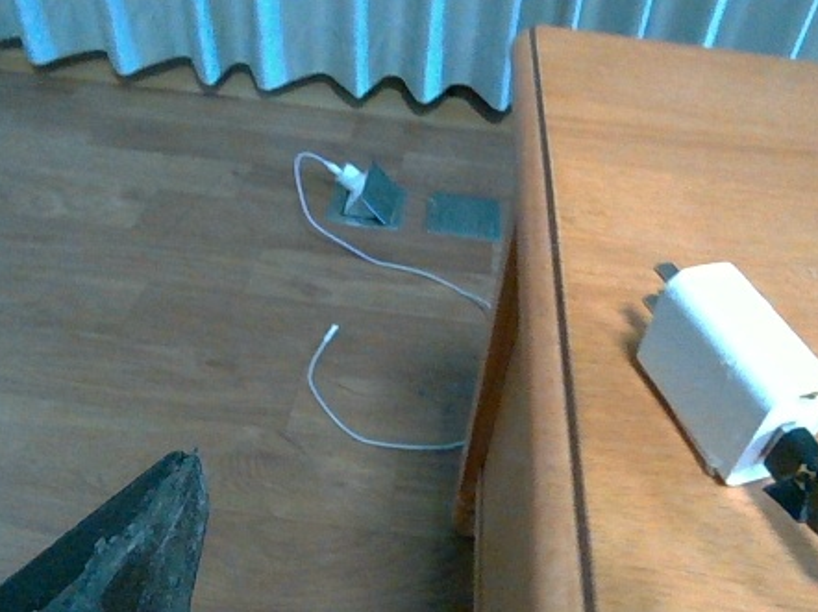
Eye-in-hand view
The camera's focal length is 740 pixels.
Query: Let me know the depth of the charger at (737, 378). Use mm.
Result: 178 millimetres
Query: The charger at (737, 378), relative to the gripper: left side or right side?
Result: right
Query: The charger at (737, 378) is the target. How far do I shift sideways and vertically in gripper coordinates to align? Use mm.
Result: 66 millimetres to the right / 29 millimetres down
